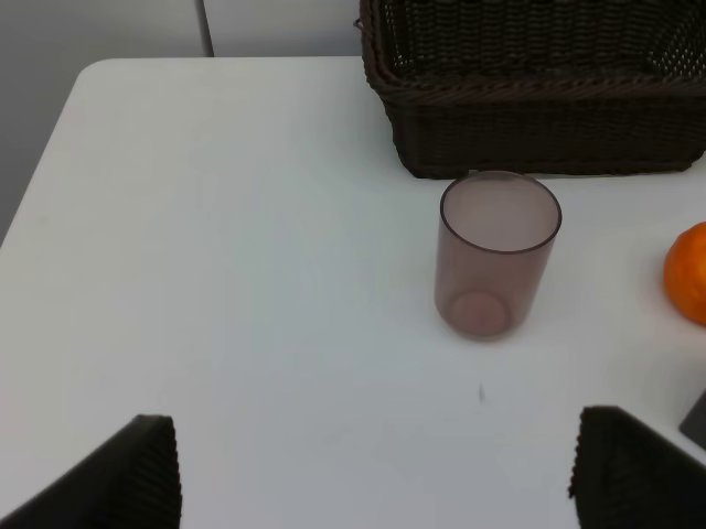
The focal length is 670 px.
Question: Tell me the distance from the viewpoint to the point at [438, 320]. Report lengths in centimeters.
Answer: 44.9 cm

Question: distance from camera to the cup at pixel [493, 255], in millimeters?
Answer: 364 mm

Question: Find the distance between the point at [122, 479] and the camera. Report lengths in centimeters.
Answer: 9.7 cm

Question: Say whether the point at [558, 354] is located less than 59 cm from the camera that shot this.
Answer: yes

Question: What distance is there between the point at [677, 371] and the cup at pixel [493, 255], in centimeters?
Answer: 15.7 cm

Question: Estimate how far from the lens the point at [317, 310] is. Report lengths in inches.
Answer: 17.9 in

